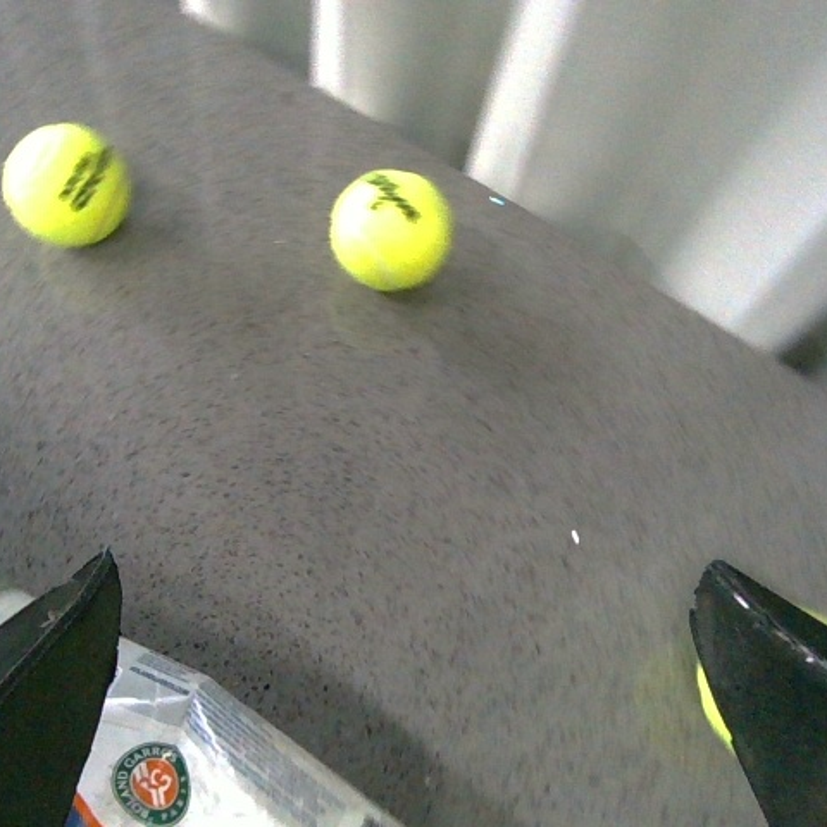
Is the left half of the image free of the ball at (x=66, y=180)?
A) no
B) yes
A) no
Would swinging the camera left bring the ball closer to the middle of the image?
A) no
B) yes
B) yes
